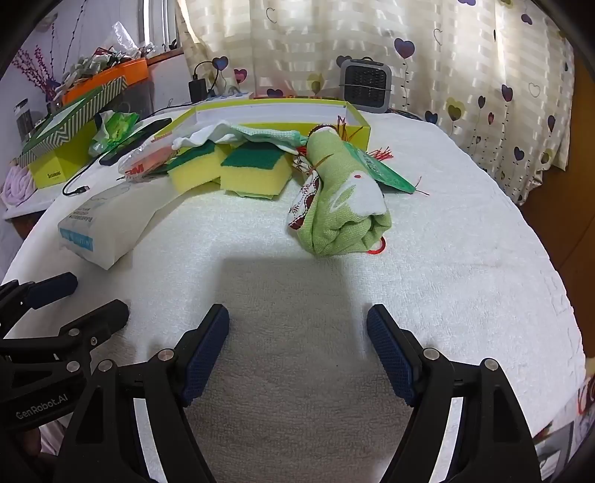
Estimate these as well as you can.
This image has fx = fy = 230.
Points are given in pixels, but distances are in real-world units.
| straight-line distance the spot at pixel (x=190, y=421) to the spot at pixel (x=436, y=245) | 19.9 cm |
| depth reading for the spot at pixel (x=436, y=245) | 15.6 cm |
| the spot at pixel (x=269, y=375) depth value | 9.8 cm |
| distance from camera to the spot at pixel (x=413, y=277) | 13.7 cm |
| the spot at pixel (x=341, y=188) depth | 12.6 cm |
